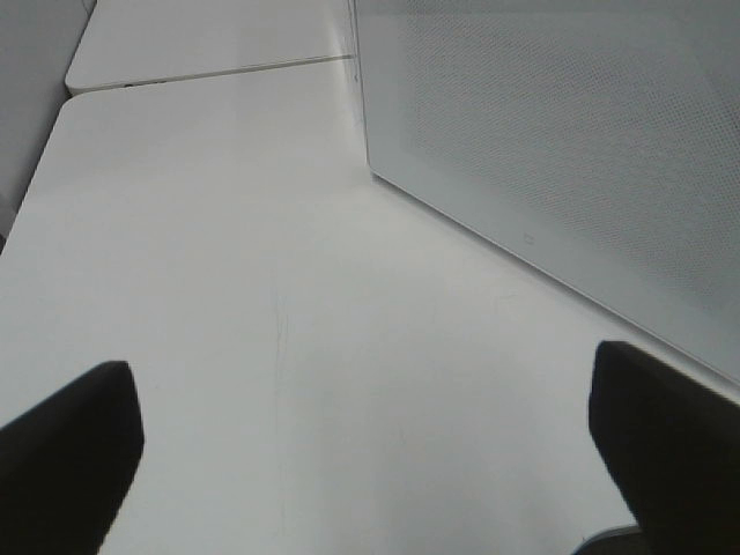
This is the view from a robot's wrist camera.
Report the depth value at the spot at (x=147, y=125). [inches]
25.7 in.
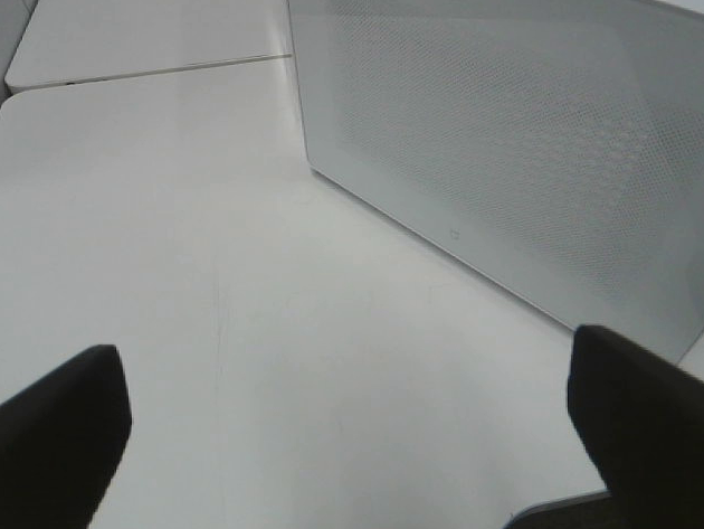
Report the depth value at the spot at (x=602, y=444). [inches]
4.4 in.
